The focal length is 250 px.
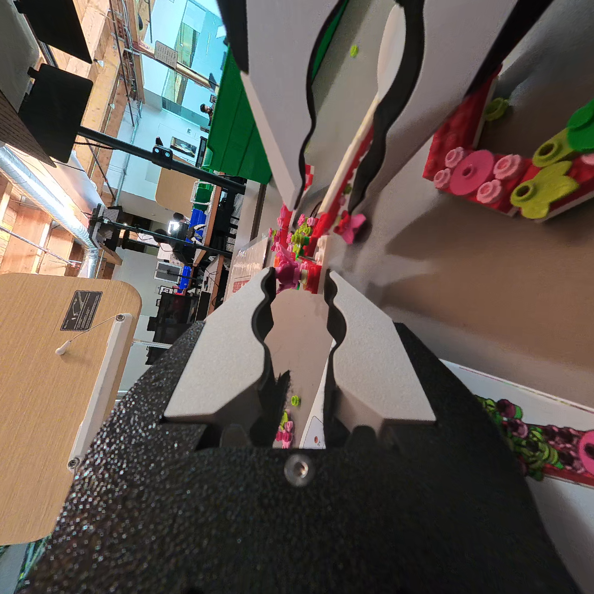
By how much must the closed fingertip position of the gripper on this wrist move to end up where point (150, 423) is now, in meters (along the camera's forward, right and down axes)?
(-0.091, -0.036, 0.046)

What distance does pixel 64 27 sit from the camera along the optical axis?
403 mm

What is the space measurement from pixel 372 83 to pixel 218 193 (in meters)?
1.611

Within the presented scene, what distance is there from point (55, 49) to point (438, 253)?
6770 millimetres

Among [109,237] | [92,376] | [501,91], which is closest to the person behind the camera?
[501,91]

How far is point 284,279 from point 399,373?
7.7 cm

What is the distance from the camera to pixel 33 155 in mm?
396

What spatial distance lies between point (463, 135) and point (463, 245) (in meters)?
0.045

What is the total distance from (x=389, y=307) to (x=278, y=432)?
0.144 metres

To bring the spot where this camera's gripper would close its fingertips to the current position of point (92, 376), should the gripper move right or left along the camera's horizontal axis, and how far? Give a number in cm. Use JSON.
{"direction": "left", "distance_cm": 29.7}

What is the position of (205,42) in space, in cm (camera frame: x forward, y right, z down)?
(487.1, -178.1, -497.4)

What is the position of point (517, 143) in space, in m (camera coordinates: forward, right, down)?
(0.094, 0.083, -0.058)

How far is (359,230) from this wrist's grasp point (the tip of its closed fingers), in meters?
0.054

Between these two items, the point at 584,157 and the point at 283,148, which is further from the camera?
the point at 283,148

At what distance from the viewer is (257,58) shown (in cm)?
7.3

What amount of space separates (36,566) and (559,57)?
0.193m

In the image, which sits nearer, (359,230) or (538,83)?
(538,83)

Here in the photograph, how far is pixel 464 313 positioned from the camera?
0.099 meters

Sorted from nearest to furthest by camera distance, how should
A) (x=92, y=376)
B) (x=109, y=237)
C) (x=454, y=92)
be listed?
(x=454, y=92), (x=92, y=376), (x=109, y=237)

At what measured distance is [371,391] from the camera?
0.227 ft

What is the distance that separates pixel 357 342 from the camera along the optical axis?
0.086 m

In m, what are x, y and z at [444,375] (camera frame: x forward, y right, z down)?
(0.074, 0.044, 0.023)

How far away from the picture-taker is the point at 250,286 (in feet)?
0.378

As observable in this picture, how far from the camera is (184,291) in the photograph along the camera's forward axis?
383.1 cm

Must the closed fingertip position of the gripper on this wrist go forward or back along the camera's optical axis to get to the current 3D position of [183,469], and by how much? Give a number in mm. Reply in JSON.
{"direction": "back", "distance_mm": 102}

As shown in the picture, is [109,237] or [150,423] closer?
[150,423]

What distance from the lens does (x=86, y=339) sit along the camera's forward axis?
38.3 cm
